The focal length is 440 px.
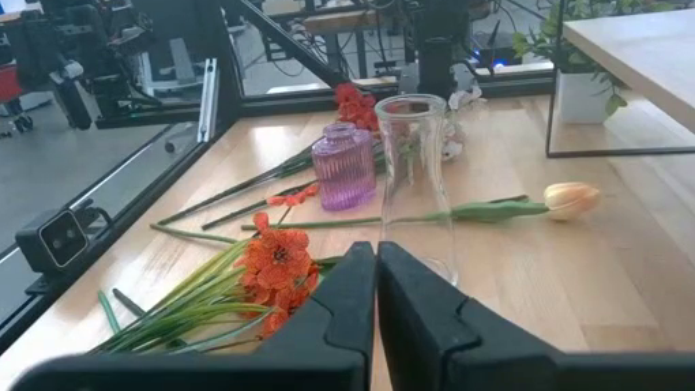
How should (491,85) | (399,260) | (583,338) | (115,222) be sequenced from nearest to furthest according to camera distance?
(399,260) < (583,338) < (115,222) < (491,85)

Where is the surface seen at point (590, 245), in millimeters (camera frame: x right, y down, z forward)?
(196, 40, 360)

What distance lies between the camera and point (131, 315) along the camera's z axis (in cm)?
34.8

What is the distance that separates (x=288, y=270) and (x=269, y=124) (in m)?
0.493

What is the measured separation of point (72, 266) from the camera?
0.408 metres

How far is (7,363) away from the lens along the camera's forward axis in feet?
1.042

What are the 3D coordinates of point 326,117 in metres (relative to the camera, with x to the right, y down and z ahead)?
(-0.035, -0.126, 0.713)

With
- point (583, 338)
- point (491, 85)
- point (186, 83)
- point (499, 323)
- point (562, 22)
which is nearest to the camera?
point (499, 323)

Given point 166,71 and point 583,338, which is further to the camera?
point 166,71

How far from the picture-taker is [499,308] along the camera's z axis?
31.2 centimetres

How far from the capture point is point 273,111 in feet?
2.486

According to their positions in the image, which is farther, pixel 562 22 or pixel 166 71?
pixel 166 71

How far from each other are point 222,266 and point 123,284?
0.114m

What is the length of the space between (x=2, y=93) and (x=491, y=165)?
3678 mm

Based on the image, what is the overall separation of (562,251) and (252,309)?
0.810 feet

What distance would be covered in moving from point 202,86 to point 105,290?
1.505 feet

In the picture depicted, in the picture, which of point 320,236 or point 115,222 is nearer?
point 320,236

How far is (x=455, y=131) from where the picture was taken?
0.584 metres

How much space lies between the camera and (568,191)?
1.252 ft

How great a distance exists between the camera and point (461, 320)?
0.067m

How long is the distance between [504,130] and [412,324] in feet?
1.815

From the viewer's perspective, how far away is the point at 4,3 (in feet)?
9.245

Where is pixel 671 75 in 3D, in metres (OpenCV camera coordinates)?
(0.188, -0.070, 0.259)
